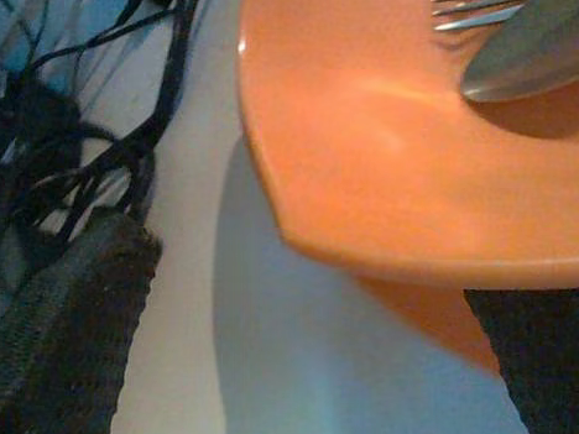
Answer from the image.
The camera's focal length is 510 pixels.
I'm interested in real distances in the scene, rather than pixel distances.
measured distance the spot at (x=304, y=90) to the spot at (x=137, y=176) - 7.8 inches
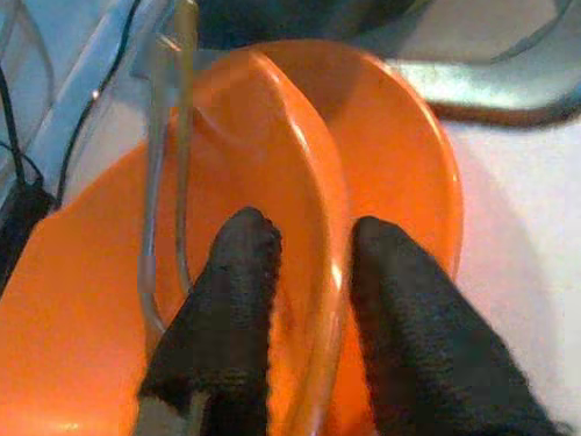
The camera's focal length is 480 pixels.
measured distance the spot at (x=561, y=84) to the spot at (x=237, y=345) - 5.1 inches
